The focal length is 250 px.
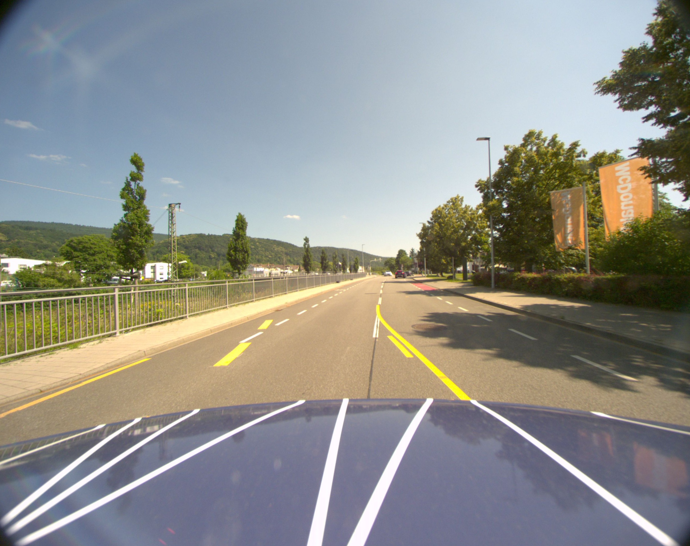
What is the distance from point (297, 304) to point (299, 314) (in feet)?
12.5

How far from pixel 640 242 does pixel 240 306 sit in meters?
17.0

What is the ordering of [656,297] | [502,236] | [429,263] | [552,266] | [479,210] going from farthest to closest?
1. [429,263]
2. [479,210]
3. [502,236]
4. [552,266]
5. [656,297]

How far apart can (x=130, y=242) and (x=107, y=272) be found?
8904cm

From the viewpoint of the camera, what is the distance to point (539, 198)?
46.6ft

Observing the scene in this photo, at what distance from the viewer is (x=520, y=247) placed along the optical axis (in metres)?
15.6

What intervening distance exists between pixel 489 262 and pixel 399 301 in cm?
1166

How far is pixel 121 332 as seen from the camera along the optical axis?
7.10 metres

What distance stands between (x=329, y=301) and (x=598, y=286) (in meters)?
11.7

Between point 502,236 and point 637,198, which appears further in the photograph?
point 502,236

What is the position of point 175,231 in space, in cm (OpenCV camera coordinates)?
(-1799, -438, 2660)

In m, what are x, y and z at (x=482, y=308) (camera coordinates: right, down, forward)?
(5.66, 1.47, 10.21)

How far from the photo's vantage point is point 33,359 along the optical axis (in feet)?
17.1

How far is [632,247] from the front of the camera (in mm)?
9115

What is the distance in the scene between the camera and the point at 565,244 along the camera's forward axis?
1434cm

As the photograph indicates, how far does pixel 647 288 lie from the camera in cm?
720

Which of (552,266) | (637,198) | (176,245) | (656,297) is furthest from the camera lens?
(176,245)

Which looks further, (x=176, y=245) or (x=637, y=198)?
(x=176, y=245)

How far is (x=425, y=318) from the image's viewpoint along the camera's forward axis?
840cm

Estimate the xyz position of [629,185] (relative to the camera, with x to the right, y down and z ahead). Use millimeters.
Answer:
(12608, -3840, 10971)

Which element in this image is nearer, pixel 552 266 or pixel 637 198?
pixel 637 198

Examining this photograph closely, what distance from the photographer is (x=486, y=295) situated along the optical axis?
1364cm

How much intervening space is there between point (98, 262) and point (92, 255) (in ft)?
7.86
